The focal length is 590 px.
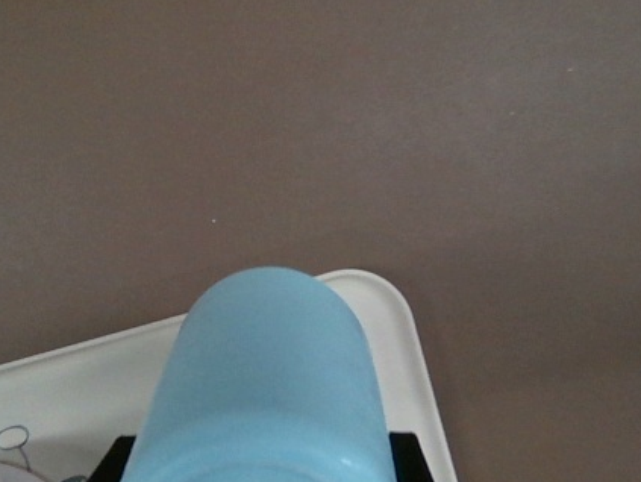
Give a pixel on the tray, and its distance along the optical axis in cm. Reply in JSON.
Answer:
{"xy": [44, 390], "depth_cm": 31.1}

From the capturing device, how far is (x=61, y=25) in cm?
30.7

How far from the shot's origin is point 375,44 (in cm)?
31.6

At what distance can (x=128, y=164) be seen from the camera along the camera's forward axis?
31.1 centimetres

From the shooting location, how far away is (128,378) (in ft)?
1.03

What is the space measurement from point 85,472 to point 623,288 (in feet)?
1.02

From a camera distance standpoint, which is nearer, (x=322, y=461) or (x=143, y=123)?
(x=322, y=461)

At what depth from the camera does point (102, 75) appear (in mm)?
309

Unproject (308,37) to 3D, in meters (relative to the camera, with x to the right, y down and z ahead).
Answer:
(-0.007, -0.109, 0.314)

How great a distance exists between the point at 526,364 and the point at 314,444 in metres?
0.24

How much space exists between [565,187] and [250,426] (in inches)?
10.17

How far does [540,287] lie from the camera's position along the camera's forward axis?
0.33m

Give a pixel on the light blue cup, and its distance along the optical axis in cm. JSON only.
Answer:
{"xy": [258, 443], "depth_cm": 12.0}

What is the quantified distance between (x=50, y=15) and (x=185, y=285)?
0.529ft

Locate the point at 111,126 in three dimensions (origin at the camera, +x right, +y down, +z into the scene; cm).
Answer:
(-11.2, -6.1, 31.0)

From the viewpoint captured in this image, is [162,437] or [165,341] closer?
[162,437]

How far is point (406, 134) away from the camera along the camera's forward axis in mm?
318

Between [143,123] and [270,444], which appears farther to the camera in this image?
[143,123]

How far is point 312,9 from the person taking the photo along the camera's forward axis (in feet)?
1.03
